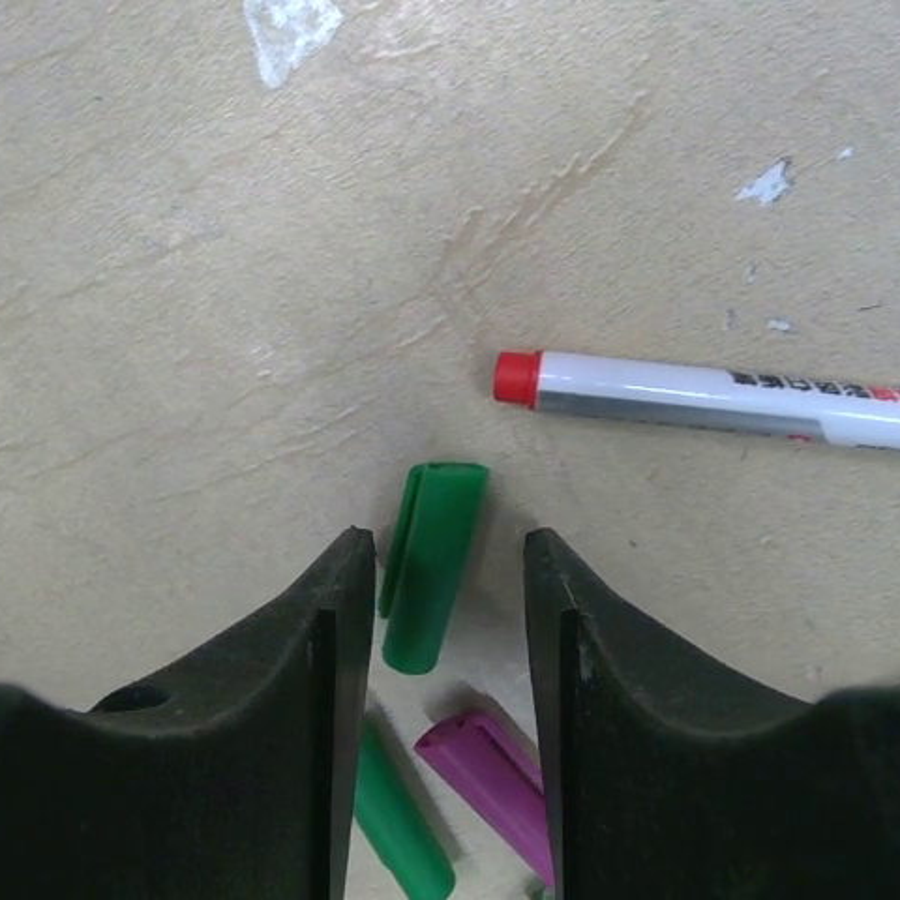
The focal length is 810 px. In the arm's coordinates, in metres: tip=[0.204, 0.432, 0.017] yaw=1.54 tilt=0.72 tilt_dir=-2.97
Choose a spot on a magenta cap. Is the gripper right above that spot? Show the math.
Magenta cap: pixel (490, 779)
Spot straight below the gripper: (447, 546)
Error right in the picture: about 0.008 m
Error up in the picture: about -0.047 m
Picture right, in the arm's axes = (cos(yaw), sin(yaw)) = (cos(1.54), sin(1.54)) = (0.031, 1.000)
Picture up, in the arm's axes = (-sin(yaw), cos(yaw)) = (-1.000, 0.031)
Move = error right * picture right + error up * picture up = 0.008 * (0.031, 1.000) + (-0.047) * (-1.000, 0.031) = (0.047, 0.007) m
Target = tip + move = (0.204, 0.432) + (0.047, 0.007) = (0.251, 0.439) m
Distance to move = sqrt(0.047^2 + 0.007^2) = 0.048 m
Lined up (within 0.02 m)? 0.048 >= 0.02, so no
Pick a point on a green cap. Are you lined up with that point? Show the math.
Green cap: pixel (434, 565)
Spot straight below the gripper: (447, 546)
Error right in the picture: about -0.002 m
Error up in the picture: about -0.004 m
Picture right, in the arm's axes = (cos(yaw), sin(yaw)) = (cos(1.54), sin(1.54)) = (0.031, 1.000)
Picture up, in the arm's axes = (-sin(yaw), cos(yaw)) = (-1.000, 0.031)
Move = error right * picture right + error up * picture up = -0.002 * (0.031, 1.000) + (-0.004) * (-1.000, 0.031) = (0.004, -0.002) m
Target = tip + move = (0.204, 0.432) + (0.004, -0.002) = (0.208, 0.430) m
Distance to move = sqrt(0.004^2 + (-0.002)^2) = 0.004 m
Lined up (within 0.02 m)? 0.004 < 0.02, so yes
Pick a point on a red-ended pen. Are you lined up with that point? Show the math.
Red-ended pen: pixel (846, 415)
Spot straight below the gripper: (447, 546)
Error right in the picture: about 0.067 m
Error up in the picture: about 0.026 m
Picture right, in the arm's axes = (cos(yaw), sin(yaw)) = (cos(1.54), sin(1.54)) = (0.031, 1.000)
Picture up, in the arm's axes = (-sin(yaw), cos(yaw)) = (-1.000, 0.031)
Move = error right * picture right + error up * picture up = 0.067 * (0.031, 1.000) + 0.026 * (-1.000, 0.031) = (-0.024, 0.068) m
Target = tip + move = (0.204, 0.432) + (-0.024, 0.068) = (0.180, 0.500) m
Distance to move = sqrt((-0.024)^2 + 0.068^2) = 0.072 m
Lined up (within 0.02 m)? 0.072 >= 0.02, so no
